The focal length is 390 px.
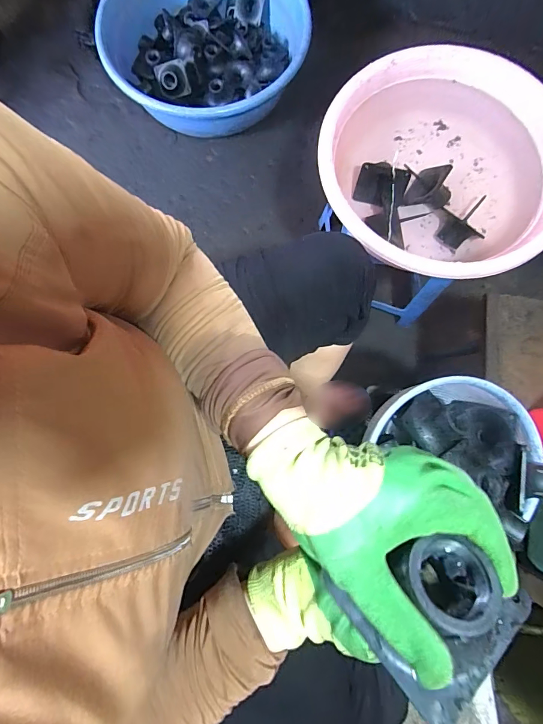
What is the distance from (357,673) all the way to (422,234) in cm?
68.0

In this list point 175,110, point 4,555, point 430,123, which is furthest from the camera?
point 175,110

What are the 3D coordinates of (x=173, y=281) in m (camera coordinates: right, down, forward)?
(-0.078, -0.065, 0.301)

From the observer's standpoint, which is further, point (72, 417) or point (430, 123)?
point (430, 123)

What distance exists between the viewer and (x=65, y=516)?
170 millimetres

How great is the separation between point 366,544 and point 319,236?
0.42 m

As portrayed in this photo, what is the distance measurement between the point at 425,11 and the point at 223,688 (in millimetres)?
1955

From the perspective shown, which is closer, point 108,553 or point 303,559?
point 108,553

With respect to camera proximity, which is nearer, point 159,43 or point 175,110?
point 175,110

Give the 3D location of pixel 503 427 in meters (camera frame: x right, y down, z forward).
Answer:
(0.350, 0.096, 0.608)

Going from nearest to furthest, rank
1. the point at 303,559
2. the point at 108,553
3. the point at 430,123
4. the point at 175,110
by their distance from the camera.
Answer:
the point at 108,553 → the point at 303,559 → the point at 430,123 → the point at 175,110

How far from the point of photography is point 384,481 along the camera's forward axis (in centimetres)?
22.6

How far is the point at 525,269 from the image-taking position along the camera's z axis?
138.0 cm

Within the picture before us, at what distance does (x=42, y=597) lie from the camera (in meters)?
0.17

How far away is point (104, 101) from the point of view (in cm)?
133.5

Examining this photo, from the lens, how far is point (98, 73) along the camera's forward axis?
4.226ft

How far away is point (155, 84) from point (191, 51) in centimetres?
18.8

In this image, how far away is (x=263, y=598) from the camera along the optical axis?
0.960 feet

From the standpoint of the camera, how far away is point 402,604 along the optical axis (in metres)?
0.21

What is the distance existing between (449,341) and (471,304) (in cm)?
11.2

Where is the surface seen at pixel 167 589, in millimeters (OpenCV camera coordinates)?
(-59, 128, 231)

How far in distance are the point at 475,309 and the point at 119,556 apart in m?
1.06

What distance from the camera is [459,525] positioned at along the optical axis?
21.4 centimetres
